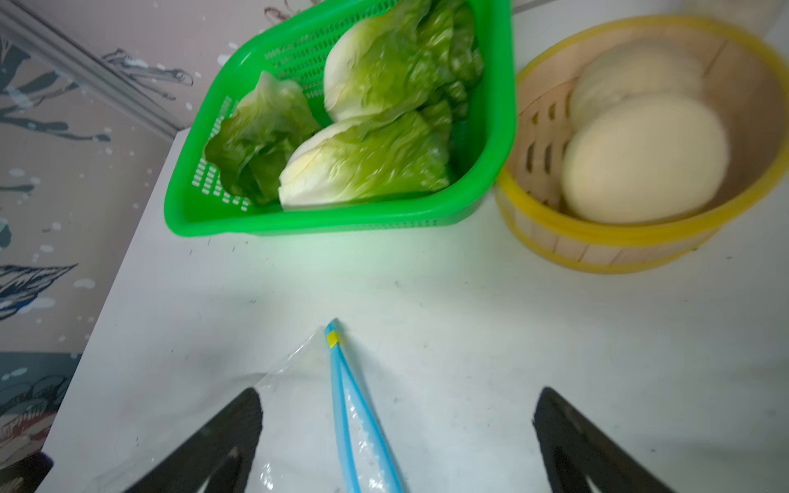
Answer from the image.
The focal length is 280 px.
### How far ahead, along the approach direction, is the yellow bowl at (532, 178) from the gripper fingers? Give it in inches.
Projected onto the approach axis, the distance from the fingertips to the yellow bowl at (532, 178) comes to 6.5in.

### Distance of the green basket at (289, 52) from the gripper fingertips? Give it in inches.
The gap between the jaw tips and the green basket at (289, 52) is about 16.3in.

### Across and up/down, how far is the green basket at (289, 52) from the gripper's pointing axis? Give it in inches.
To center the green basket at (289, 52) on the tool axis, the gripper moves 5.6in to the left and 5.3in up.

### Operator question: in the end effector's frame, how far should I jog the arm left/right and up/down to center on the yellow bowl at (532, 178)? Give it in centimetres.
The in-plane displacement from the gripper axis to the yellow bowl at (532, 178) amounts to 11.1cm to the right and 3.0cm up.

